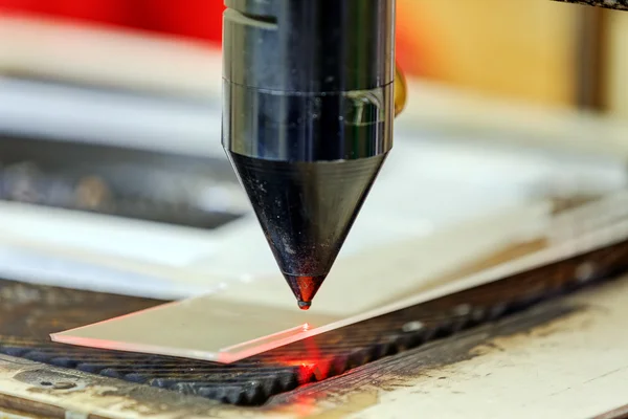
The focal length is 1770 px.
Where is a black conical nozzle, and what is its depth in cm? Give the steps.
Pixel: (307, 211)
Edges: (300, 307), (309, 162)
Apparent span = √((309 − 300)² + (307 − 162)²) = 145 px
Physical span ≈ 2.5 cm
Distance = focal length × physical span / apparent span = 1770 × 2.5 / 145 = 30.5 cm
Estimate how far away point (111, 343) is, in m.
0.34
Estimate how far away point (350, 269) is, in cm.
39.5
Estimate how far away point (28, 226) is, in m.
0.43
